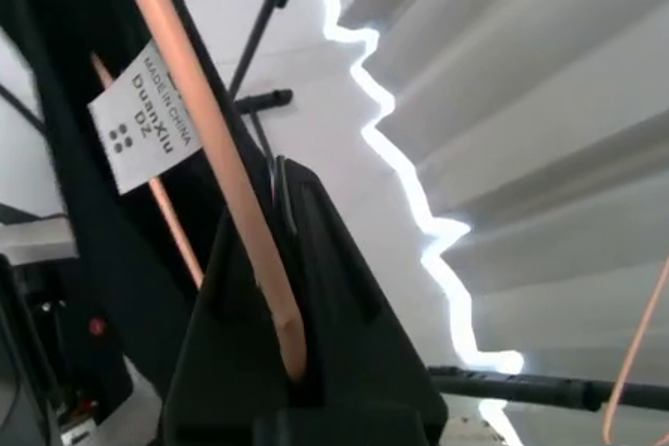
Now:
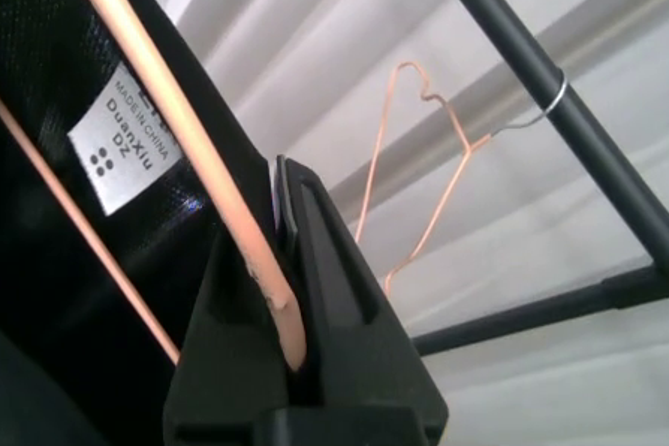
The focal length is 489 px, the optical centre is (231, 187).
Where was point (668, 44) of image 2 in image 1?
out of view
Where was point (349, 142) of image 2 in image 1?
[626, 97]
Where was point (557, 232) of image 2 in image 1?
out of view
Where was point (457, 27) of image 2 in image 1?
out of view
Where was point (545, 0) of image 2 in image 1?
out of view
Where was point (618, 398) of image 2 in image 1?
out of view
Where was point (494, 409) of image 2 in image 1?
out of view
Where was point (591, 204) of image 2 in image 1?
out of view
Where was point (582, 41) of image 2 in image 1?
out of view
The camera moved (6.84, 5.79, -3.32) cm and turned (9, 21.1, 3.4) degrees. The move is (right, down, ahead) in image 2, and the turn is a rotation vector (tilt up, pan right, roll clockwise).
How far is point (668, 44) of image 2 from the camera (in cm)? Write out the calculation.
Match in image 1: out of view, so can't triangulate
Depth ~ 62.3 cm
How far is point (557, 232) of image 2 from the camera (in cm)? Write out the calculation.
Match in image 1: out of view, so can't triangulate
Depth ~ 76.7 cm
